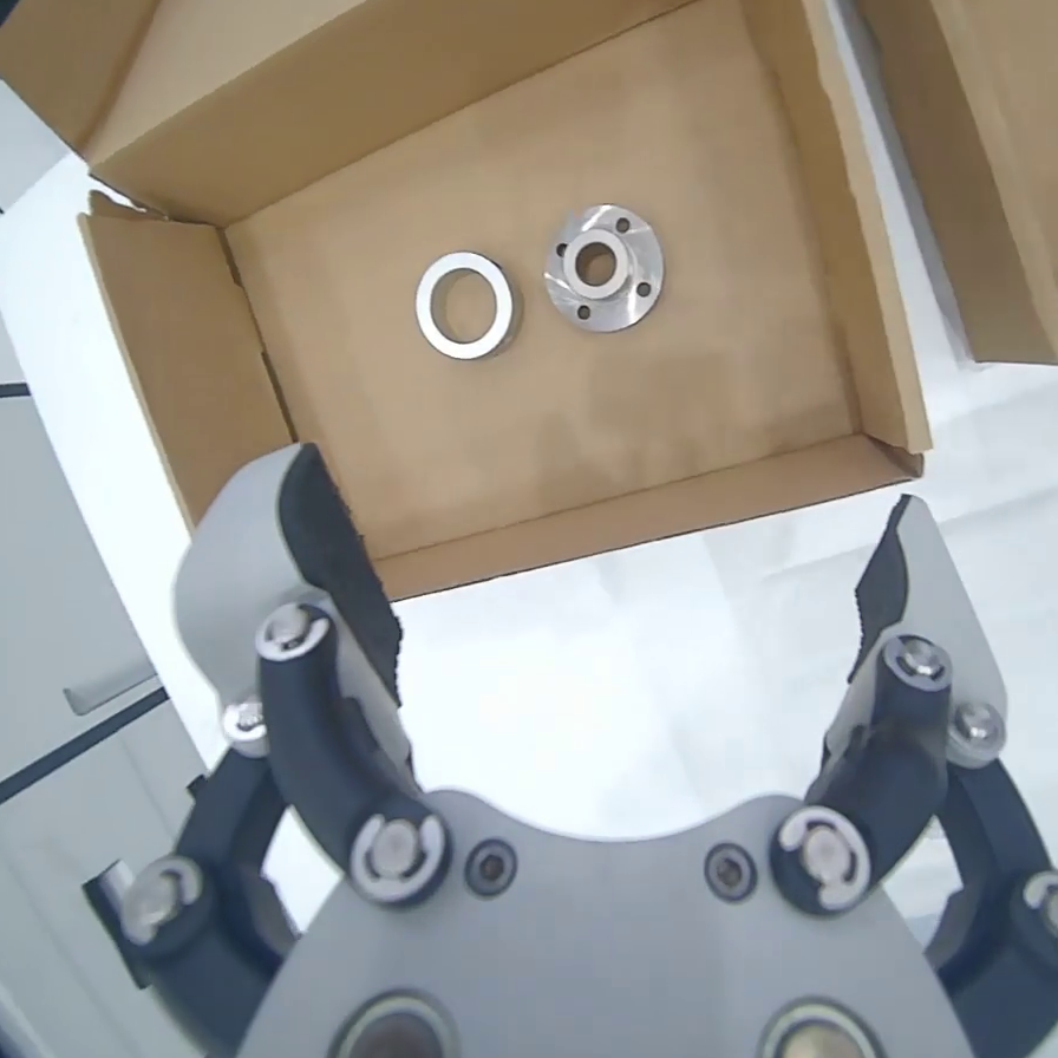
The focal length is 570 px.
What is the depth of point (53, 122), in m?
0.23
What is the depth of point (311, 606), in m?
0.08
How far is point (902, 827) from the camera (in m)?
0.06
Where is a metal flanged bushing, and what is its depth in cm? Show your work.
Location: (607, 235)
Edge pixels: (603, 204), (603, 331)
Apparent span = 331 - 204 = 127 px
Real span ~ 5.6 cm
Distance = focal length * real span / apparent span = 570 * 5.6 / 127 = 25.1 cm
